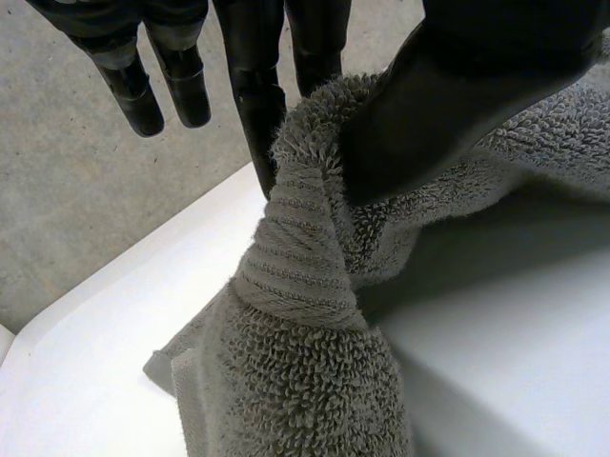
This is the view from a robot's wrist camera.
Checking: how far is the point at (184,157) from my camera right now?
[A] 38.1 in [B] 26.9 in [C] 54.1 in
B

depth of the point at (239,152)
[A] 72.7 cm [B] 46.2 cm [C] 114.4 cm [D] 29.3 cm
A

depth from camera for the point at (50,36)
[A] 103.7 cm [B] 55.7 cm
B

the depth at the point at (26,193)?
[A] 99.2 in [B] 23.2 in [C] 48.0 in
B

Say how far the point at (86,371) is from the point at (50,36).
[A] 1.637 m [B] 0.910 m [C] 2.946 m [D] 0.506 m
D

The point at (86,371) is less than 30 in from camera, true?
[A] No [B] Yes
B

